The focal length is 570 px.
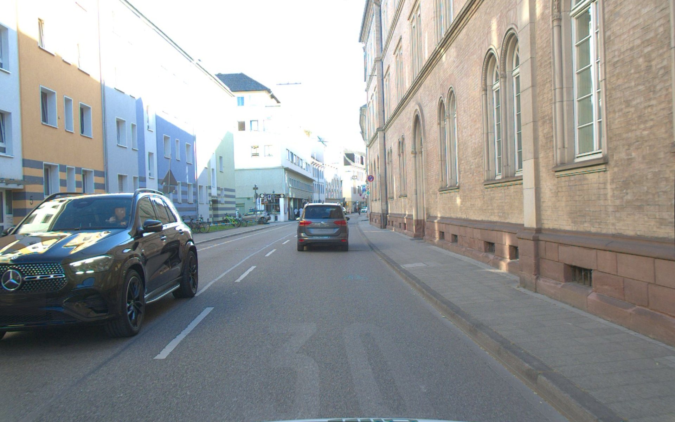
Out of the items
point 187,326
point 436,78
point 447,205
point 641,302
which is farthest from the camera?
point 436,78

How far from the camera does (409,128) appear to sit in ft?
82.7

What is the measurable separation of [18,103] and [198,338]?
1718 centimetres

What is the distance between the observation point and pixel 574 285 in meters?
7.64

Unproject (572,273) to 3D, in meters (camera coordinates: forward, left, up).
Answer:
(7.86, -3.17, -0.87)

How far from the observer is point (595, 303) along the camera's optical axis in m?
6.98

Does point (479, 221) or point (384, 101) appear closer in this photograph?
point (479, 221)

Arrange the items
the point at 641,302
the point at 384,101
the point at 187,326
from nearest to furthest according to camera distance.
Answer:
the point at 641,302 < the point at 187,326 < the point at 384,101

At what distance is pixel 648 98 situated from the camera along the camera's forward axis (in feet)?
19.4

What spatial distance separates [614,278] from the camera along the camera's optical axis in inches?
260

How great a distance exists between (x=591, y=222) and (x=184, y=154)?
35.7 m

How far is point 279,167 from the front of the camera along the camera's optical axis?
69763 millimetres

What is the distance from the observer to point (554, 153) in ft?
27.5

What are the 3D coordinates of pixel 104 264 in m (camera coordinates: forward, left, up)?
(6.49, 2.73, -0.62)

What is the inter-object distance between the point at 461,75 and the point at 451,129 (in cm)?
208

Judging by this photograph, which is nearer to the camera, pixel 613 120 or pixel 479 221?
pixel 613 120

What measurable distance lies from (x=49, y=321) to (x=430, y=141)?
15744mm

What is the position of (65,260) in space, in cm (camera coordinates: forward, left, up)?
(614, 300, -54)

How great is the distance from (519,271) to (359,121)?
70.4 metres

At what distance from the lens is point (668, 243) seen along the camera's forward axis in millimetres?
5643

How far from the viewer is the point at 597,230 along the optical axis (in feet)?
23.4

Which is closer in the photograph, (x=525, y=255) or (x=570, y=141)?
(x=570, y=141)

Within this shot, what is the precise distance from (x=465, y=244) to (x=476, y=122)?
3185 millimetres
